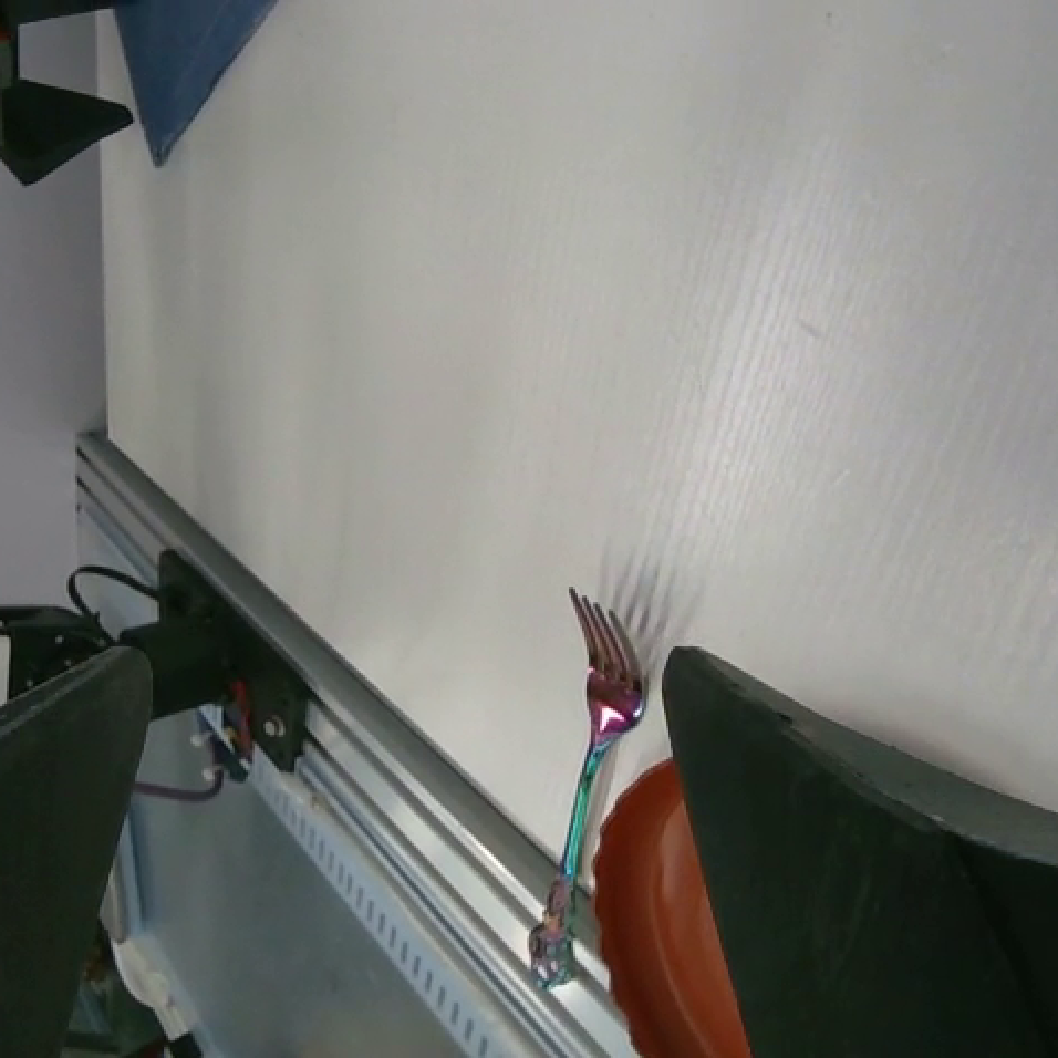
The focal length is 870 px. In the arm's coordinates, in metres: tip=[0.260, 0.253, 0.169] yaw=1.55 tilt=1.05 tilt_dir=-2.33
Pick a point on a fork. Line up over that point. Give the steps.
Fork: pixel (616, 687)
Going straight down, the gripper lands at: (837, 532)
Error right in the image ≈ -0.075 m
Error up in the image ≈ -0.075 m
Image right, in the arm's axes = (cos(yaw), sin(yaw)) = (cos(1.55), sin(1.55)) = (0.021, 1.000)
Image up, in the arm's axes = (-sin(yaw), cos(yaw)) = (-1.000, 0.021)
Move = error right · image right + error up · image up = -0.075 · (0.021, 1.000) + (-0.075) · (-1.000, 0.021) = (0.073, -0.077) m
Target = tip + move = (0.260, 0.253) + (0.073, -0.077) = (0.333, 0.176) m
Length of the move = √(0.073² + (-0.077)²) = 0.106 m
Lined up to begin with (within 0.02 m)? 0.106 ≥ 0.02, so no
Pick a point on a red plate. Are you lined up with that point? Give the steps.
Red plate: pixel (660, 946)
Going straight down, the gripper lands at: (837, 532)
Error right in the image ≈ -0.047 m
Error up in the image ≈ -0.170 m
Image right, in the arm's axes = (cos(yaw), sin(yaw)) = (cos(1.55), sin(1.55)) = (0.021, 1.000)
Image up, in the arm's axes = (-sin(yaw), cos(yaw)) = (-1.000, 0.021)
Move = error right · image right + error up · image up = -0.047 · (0.021, 1.000) + (-0.170) · (-1.000, 0.021) = (0.169, -0.051) m
Target = tip + move = (0.260, 0.253) + (0.169, -0.051) = (0.429, 0.202) m
Length of the move = √(0.169² + (-0.051)²) = 0.177 m
Lined up (within 0.02 m)? 0.177 ≥ 0.02, so no
